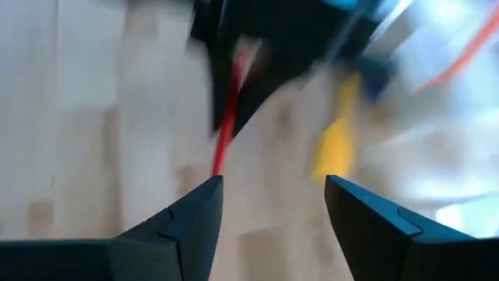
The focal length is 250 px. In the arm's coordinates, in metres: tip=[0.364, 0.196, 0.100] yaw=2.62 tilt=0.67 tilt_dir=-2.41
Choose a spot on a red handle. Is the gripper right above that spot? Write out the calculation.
Red handle: pixel (226, 133)
Where the gripper would land: (234, 197)
Error right in the picture: about -0.014 m
Error up in the picture: about 0.041 m
Picture right, in the arm's axes = (cos(yaw), sin(yaw)) = (cos(2.62), sin(2.62)) = (-0.867, 0.498)
Picture up, in the arm's axes = (-sin(yaw), cos(yaw)) = (-0.498, -0.867)
Move = error right * picture right + error up * picture up = -0.014 * (-0.867, 0.498) + 0.041 * (-0.498, -0.867) = (-0.008, -0.043) m
Target = tip + move = (0.364, 0.196) + (-0.008, -0.043) = (0.356, 0.153) m
Distance to move = sqrt((-0.008)^2 + (-0.043)^2) = 0.044 m
Lined up (within 0.02 m)? 0.044 >= 0.02, so no
